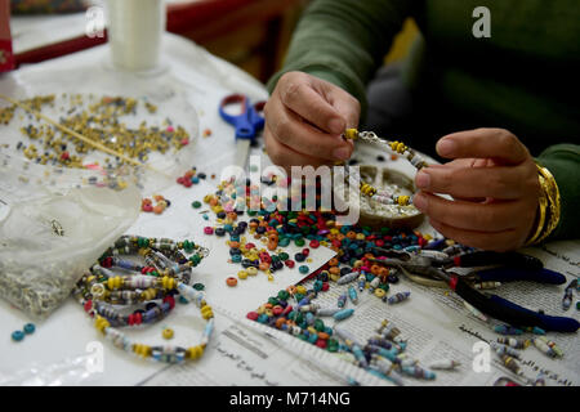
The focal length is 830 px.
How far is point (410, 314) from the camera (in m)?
0.54
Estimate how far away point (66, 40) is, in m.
0.82
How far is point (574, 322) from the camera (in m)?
0.54
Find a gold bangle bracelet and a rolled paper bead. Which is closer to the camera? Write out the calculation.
Gold bangle bracelet: pixel (552, 202), depth ≈ 57.6 cm
Rolled paper bead: pixel (418, 372), depth ≈ 49.7 cm
Depths: 49.7 < 57.6
Closer: rolled paper bead
